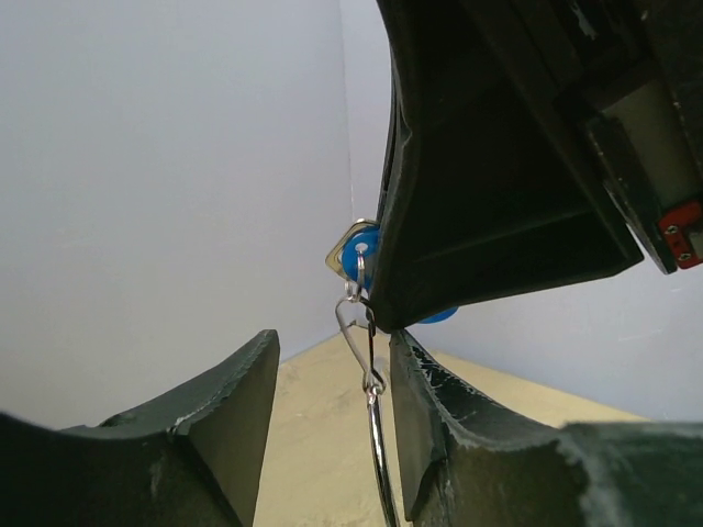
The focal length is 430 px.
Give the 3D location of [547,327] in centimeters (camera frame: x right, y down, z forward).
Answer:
(30.6, 9.7, 68.4)

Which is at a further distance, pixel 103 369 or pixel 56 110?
pixel 103 369

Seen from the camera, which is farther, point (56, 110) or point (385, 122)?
point (385, 122)

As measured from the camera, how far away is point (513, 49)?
0.069 meters

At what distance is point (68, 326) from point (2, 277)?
96 mm

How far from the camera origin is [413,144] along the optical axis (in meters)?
0.089

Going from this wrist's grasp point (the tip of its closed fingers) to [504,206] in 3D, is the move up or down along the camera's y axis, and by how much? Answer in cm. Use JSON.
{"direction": "up", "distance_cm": 4.0}

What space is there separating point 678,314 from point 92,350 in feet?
2.591

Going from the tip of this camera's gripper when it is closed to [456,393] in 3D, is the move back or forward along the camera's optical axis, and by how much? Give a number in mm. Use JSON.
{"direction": "back", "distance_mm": 57}

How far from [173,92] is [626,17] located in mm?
650

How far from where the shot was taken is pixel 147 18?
563 mm

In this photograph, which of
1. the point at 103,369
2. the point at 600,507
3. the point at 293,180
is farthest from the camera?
the point at 293,180

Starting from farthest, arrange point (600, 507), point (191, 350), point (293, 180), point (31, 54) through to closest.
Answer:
point (293, 180)
point (191, 350)
point (31, 54)
point (600, 507)

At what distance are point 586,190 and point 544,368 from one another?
2.278ft

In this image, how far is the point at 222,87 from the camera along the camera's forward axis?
0.656 m

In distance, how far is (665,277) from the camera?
557 millimetres

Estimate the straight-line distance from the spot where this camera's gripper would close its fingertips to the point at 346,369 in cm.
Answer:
62.7

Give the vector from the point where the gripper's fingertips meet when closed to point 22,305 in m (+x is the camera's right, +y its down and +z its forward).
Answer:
(-0.401, 0.022, 0.368)

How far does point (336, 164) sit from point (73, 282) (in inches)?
19.98

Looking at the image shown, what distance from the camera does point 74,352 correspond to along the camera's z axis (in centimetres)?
56.4

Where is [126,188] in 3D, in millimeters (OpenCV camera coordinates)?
(-315, -108, 580)

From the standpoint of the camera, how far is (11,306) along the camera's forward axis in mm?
508

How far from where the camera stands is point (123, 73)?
553 millimetres

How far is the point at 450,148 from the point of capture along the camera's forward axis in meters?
0.095

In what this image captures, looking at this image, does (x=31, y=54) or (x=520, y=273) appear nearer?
(x=520, y=273)

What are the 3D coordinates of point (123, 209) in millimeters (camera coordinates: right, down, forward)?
(-321, -80, 582)

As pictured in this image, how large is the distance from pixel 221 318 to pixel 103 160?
30.0 centimetres
